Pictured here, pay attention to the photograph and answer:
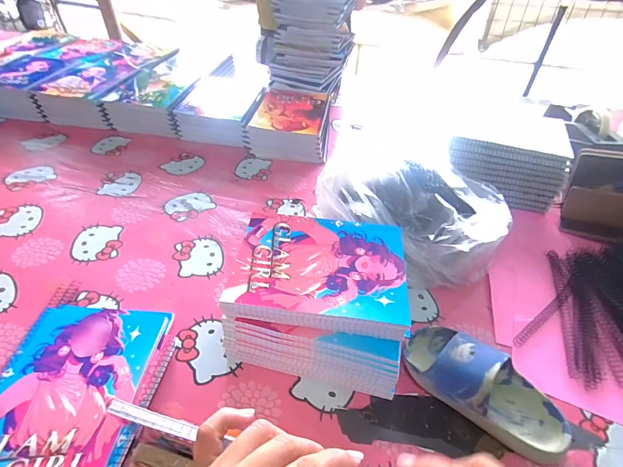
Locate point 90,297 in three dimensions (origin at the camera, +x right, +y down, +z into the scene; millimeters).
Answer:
(-301, 86, 478)

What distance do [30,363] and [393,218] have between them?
46.7 cm

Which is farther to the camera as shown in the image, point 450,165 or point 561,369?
point 450,165

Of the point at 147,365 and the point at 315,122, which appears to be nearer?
the point at 147,365

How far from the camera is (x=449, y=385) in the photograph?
1.244 feet

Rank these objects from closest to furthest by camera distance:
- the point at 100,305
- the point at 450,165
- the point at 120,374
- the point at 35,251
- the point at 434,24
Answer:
1. the point at 120,374
2. the point at 100,305
3. the point at 35,251
4. the point at 450,165
5. the point at 434,24

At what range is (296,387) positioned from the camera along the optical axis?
0.402 meters

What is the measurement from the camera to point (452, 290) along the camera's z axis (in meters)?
0.520

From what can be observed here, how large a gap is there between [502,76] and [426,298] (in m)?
1.529

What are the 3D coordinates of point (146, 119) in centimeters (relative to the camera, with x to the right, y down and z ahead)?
(-36.3, -25.0, 77.4)

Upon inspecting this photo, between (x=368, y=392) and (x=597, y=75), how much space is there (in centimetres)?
189.6

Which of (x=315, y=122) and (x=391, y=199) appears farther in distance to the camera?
(x=315, y=122)

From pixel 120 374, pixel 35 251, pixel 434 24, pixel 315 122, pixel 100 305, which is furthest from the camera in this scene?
pixel 434 24

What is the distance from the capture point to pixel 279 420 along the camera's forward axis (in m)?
0.375

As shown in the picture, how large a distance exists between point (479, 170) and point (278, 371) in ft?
1.621

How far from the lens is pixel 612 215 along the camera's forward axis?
61.2 centimetres

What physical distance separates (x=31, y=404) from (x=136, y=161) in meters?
0.491

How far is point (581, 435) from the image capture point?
38.0 cm

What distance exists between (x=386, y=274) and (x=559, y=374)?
0.820 ft

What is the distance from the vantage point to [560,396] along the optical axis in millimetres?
413

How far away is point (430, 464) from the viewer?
20.3 cm

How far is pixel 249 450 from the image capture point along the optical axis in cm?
20.3

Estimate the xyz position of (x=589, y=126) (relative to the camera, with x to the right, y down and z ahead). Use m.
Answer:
(0.588, -0.225, 0.745)
